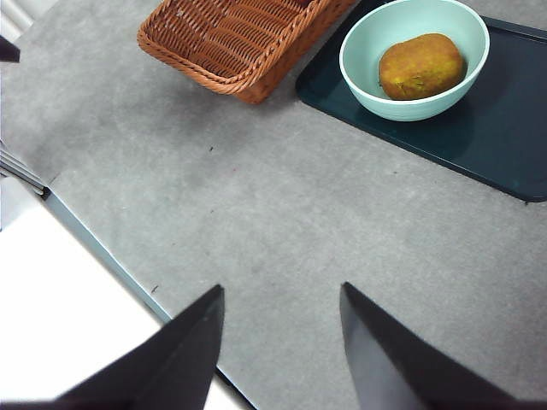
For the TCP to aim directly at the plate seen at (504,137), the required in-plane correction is 18.9 cm right and 0.6 cm up.
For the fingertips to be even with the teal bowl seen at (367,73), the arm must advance 29.5 cm.
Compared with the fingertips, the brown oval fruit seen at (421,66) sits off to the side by 12.0 cm right.
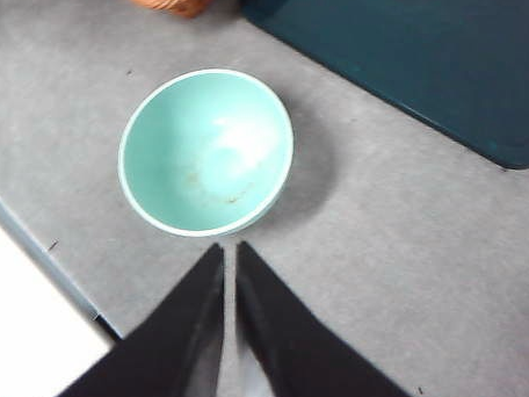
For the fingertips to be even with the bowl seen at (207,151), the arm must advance 26.7 cm.
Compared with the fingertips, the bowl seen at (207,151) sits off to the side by 1.6 cm left.
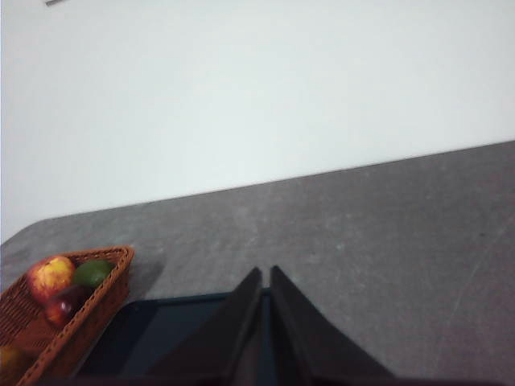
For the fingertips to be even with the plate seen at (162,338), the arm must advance 25.9 cm.
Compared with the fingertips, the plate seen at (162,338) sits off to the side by 12.9 cm left.
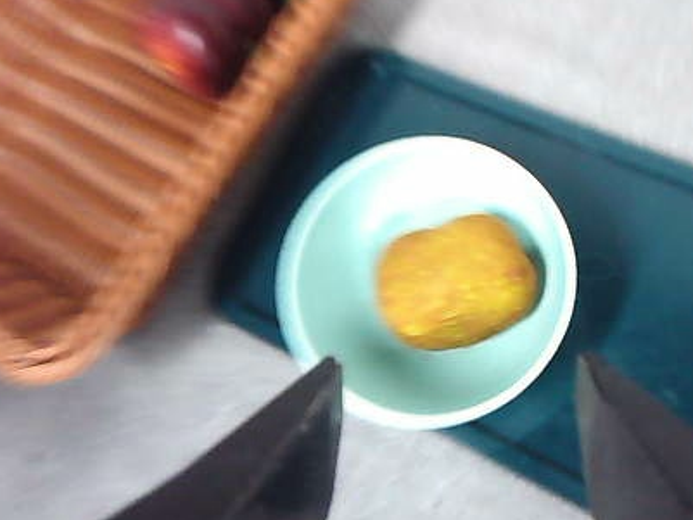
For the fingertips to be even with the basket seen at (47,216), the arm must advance 27.2 cm.
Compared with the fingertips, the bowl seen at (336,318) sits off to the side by 5.4 cm left.
